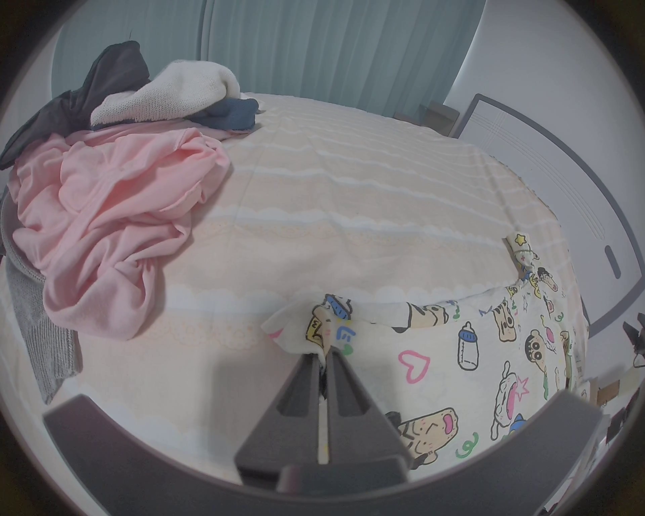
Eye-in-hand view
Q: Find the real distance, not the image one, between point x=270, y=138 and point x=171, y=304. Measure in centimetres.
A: 27.0 centimetres
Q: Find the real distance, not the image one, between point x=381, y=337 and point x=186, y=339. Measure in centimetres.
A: 11.2 centimetres
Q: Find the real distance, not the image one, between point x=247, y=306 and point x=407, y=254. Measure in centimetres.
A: 13.3 centimetres
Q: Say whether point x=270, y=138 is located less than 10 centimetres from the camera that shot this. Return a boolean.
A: false
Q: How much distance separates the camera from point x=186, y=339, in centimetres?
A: 7.5 centimetres
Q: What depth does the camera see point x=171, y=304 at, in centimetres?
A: 8.3 centimetres
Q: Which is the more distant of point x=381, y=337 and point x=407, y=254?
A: point x=407, y=254
